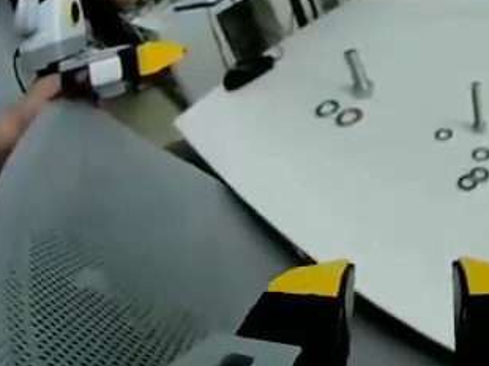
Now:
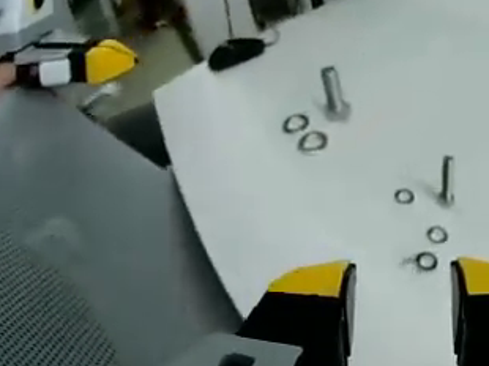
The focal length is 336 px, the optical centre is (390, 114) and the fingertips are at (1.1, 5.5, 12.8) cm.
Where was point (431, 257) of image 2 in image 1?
[482, 171]
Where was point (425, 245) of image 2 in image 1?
[471, 164]
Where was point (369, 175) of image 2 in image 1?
[407, 130]
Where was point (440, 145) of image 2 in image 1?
[465, 83]
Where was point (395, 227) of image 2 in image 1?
[439, 161]
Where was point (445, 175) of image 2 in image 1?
[475, 103]
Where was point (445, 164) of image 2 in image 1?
[474, 92]
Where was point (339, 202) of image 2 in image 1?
[388, 154]
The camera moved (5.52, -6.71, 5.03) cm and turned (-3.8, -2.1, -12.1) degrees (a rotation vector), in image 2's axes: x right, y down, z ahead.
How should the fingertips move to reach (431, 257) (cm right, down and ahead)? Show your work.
In image 1: (482, 171)
Lens distortion: too large to triangulate
Depth ≈ 26.4 cm
Right of the camera ≈ 3.5 cm
Down from the camera ≈ 12.2 cm
Offset = (right, down, depth) - fingertips = (3.5, 12.2, 26.4) - (1.1, 5.5, 12.8) = (2.4, 6.7, 13.6) cm
Between the fingers? no
